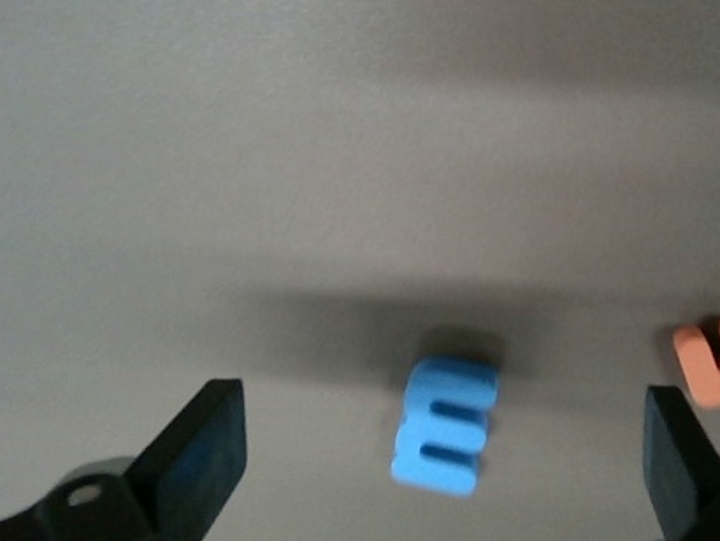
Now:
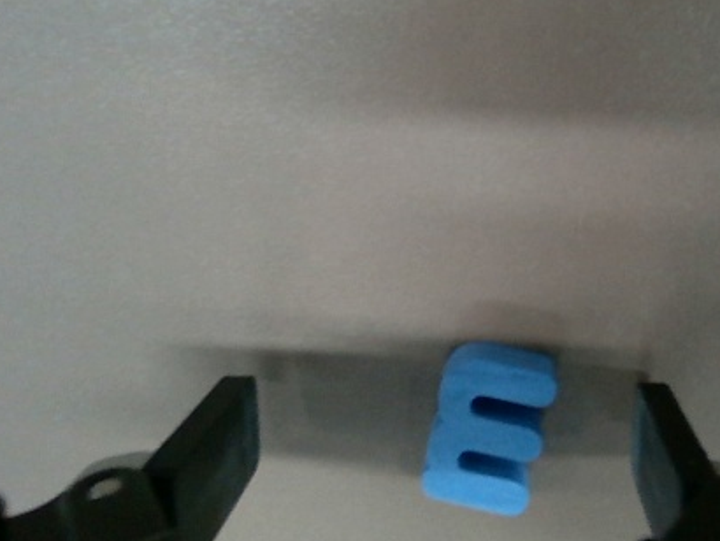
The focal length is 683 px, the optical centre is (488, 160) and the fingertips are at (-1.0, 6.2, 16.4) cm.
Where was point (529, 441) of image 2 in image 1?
[475, 436]
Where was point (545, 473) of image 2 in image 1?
[488, 460]
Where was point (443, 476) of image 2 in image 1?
[407, 464]
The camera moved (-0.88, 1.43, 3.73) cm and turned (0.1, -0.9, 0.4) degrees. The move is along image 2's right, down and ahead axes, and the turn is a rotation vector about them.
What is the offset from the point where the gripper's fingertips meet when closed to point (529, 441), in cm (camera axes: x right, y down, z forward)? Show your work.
In image 1: (475, 436)
Lens distortion: small
Without the rotation = (475, 436) rotated by (-0.1, 0.9, -0.4) degrees = (488, 437)
Shift in x = 488 - 529 = -41 px
Pixels from centre = 488 - 488 = 0 px
Depth = (focal length * move right - pixels from centre * move ahead) / shift = (683 * (-0.88) - 0 * 3.73) / (-41) = (-601.04 - 0) / (-41) = -601.04 / (-41) = 14.7 cm
Right of the camera = (x - centre x) * depth / focal length = (529 - 488) * 14.7 / 683 = 0.9 cm
Down from the camera = (y - centre y) * depth / focal length = (441 - 160) * 14.7 / 683 = 6.0 cm
Offset = (right, down, depth) - fingertips = (0.9, 6.0, 14.7) - (-1.0, 6.2, 16.4) = (1.9, -0.2, -1.7) cm
Between the fingers? yes
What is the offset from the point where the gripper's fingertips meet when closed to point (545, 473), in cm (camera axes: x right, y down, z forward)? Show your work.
In image 1: (488, 460)
Lens distortion: small
Without the rotation = (488, 460) rotated by (-0.1, 0.9, -0.4) degrees = (501, 461)
Shift in x = 501 - 545 = -44 px
Pixels from centre = 501 - 488 = 13 px
Depth = (focal length * move right - pixels from centre * move ahead) / shift = (683 * (-0.88) - 13 * 3.73) / (-44) = (-601.04 - 48.49) / (-44) = -649.53 / (-44) = 14.8 cm
Right of the camera = (x - centre x) * depth / focal length = (545 - 488) * 14.8 / 683 = 1.2 cm
Down from the camera = (y - centre y) * depth / focal length = (473 - 160) * 14.8 / 683 = 6.8 cm
Offset = (right, down, depth) - fingertips = (1.2, 6.8, 14.8) - (-1.0, 6.2, 16.4) = (2.2, 0.6, -1.6) cm
Between the fingers? maybe
